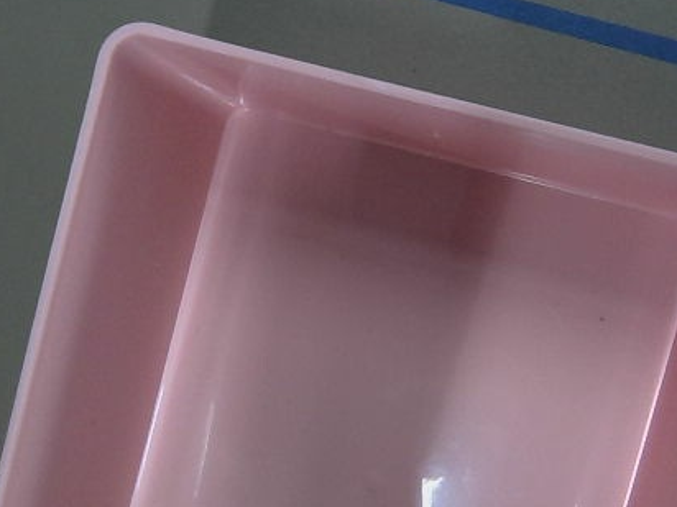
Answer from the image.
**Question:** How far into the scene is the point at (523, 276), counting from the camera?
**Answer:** 34.0 centimeters

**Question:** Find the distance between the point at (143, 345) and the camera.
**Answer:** 34.5 centimeters

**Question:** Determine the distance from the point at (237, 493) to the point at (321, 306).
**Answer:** 9.8 centimeters

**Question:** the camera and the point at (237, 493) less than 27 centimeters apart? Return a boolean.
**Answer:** false

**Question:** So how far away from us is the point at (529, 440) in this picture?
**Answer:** 34.1 centimeters

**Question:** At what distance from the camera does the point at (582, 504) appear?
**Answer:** 33.7 centimeters

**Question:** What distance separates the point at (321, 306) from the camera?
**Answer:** 35.8 centimeters

